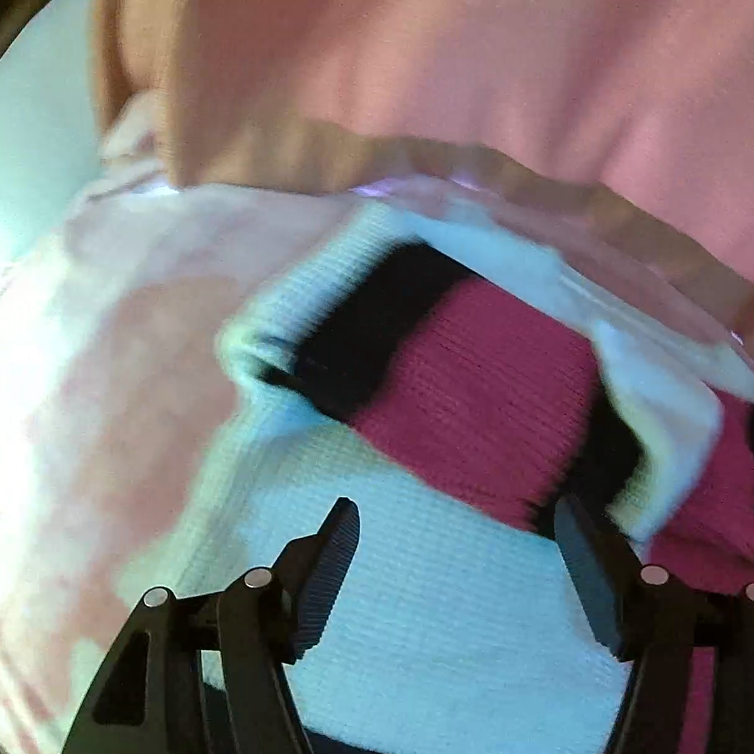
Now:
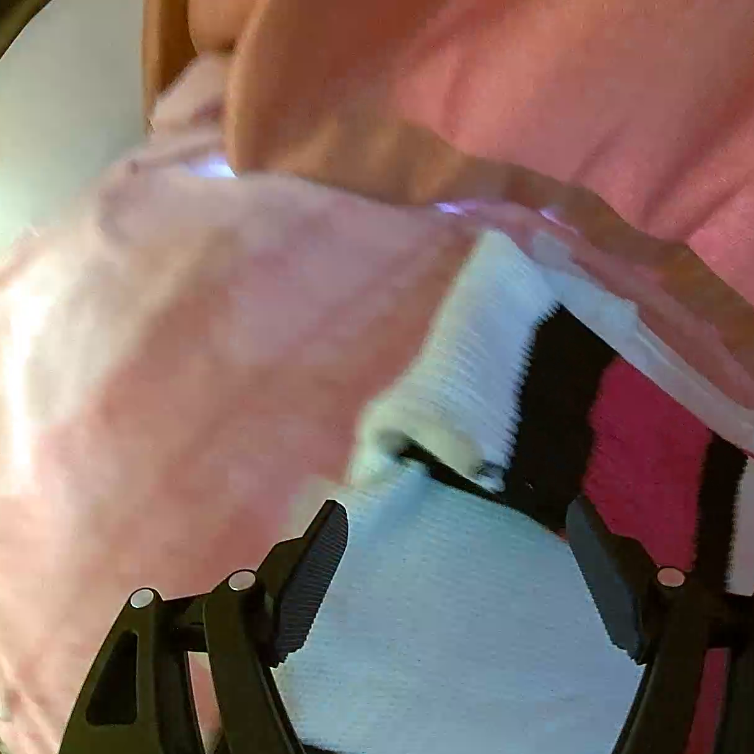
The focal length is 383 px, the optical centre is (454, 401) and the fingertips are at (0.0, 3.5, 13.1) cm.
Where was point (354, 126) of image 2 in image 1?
[266, 130]
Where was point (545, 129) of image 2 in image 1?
[431, 95]
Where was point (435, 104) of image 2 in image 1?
[330, 95]
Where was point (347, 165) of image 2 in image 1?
[266, 166]
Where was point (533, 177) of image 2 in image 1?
[432, 145]
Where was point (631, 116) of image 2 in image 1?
[506, 64]
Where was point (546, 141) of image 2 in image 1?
[434, 107]
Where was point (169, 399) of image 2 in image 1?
[114, 375]
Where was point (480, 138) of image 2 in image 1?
[374, 117]
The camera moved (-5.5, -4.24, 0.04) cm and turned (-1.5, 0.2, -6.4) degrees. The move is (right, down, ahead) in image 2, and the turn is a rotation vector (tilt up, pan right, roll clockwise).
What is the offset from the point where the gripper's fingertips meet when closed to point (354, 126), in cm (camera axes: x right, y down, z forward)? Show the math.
Same point in image 1: (266, 130)
Lens distortion: too large to triangulate
Estimated depth ~ 22.5 cm
Right of the camera ~ -7.5 cm
Down from the camera ~ -20.7 cm
Offset = (right, down, depth) - fingertips = (-7.5, -20.7, 22.5) - (0.0, 3.5, 13.1) = (-7.5, -24.2, 9.4) cm
If I closed now, would that point be between the fingertips? no
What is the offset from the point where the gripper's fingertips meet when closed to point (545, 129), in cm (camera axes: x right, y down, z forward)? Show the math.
Same point in image 1: (431, 95)
Lens distortion: too large to triangulate
Estimated depth ~ 20.7 cm
Right of the camera ~ 6.2 cm
Down from the camera ~ -18.6 cm
Offset = (right, down, depth) - fingertips = (6.2, -18.6, 20.7) - (0.0, 3.5, 13.1) = (6.2, -22.1, 7.6) cm
If I closed now, would that point be between the fingertips? no
